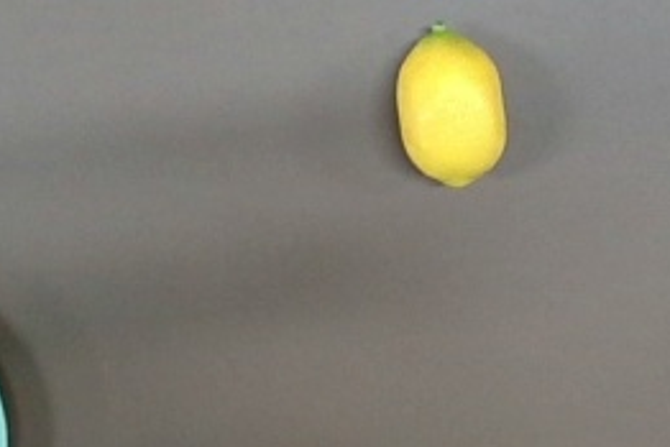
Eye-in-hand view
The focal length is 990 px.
How long is the lemon in actual size? No need to be exact. Say it as you would aloud.
=> Nine centimetres.
Before I do anything, I need to know how wide the lemon is. No need to be exact. Say it as you would aloud.
=> Six centimetres.
Looking at this photo, what's the depth of the lemon? No need to be exact. Say it as you would aloud.
=> Fifty-four centimetres.
